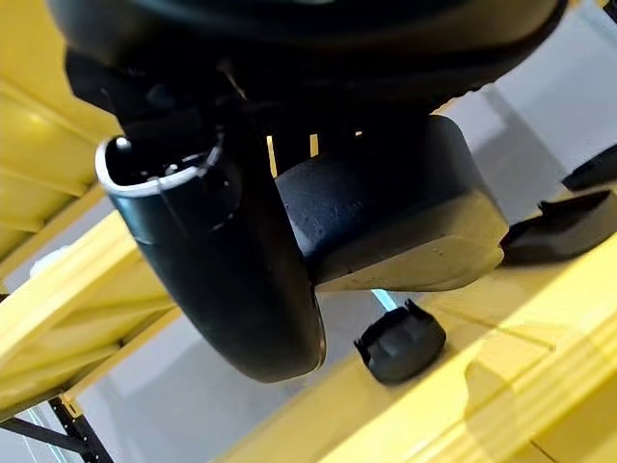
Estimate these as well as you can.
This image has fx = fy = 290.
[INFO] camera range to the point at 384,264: 84 mm
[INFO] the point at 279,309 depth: 68 mm
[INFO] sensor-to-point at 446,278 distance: 112 mm
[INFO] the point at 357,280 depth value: 85 mm
